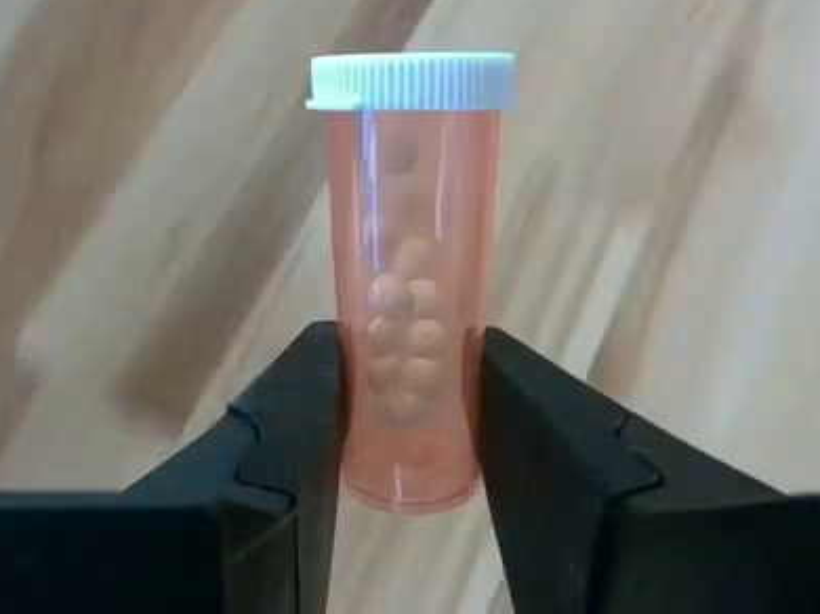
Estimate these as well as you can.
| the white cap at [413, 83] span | 27 mm |
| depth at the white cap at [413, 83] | 83 mm |
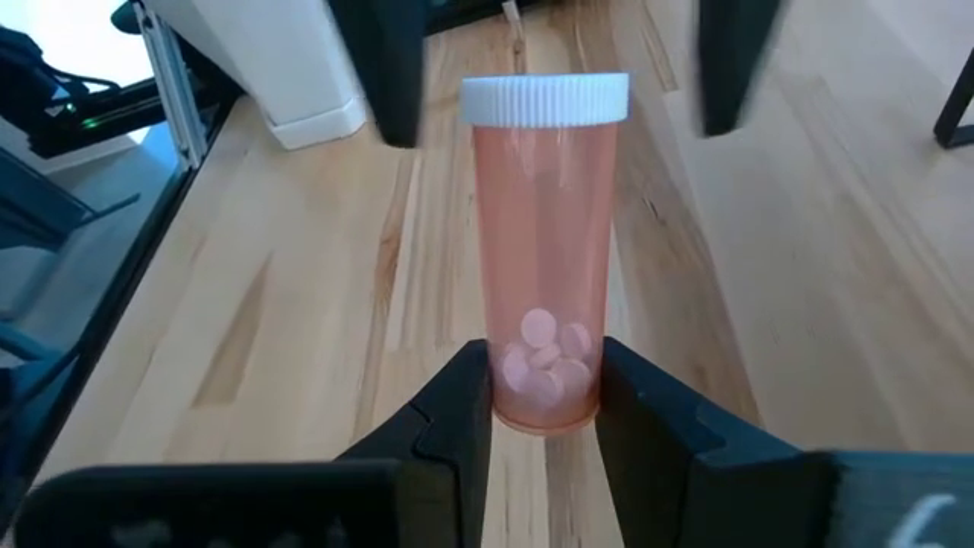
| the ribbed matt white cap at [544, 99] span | 27 mm |
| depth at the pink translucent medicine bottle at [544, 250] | 82 mm |
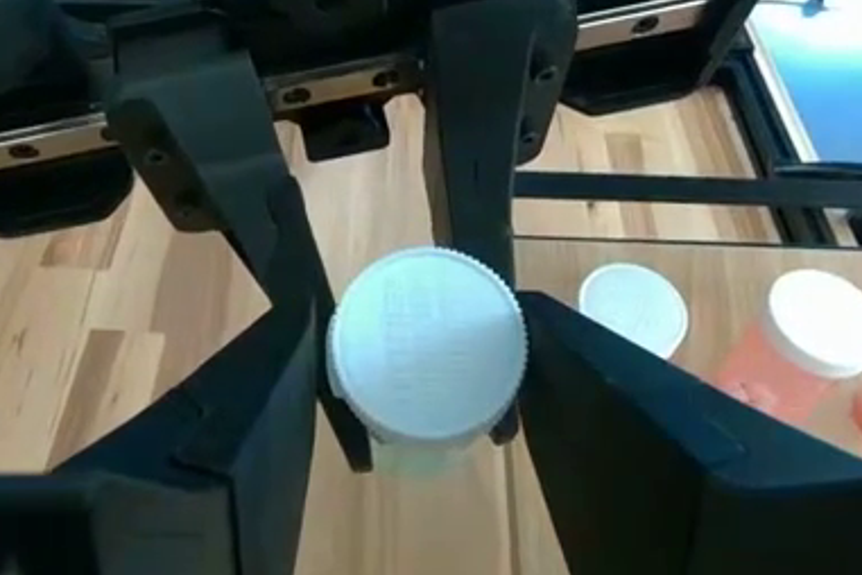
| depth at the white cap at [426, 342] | 97 mm |
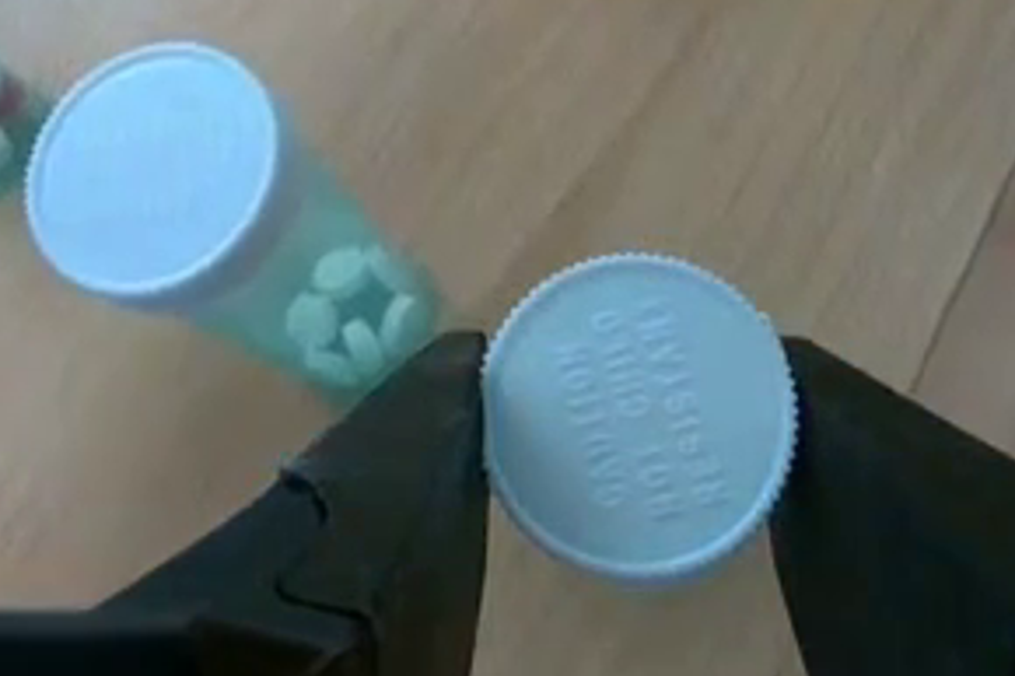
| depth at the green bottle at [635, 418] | 88 mm |
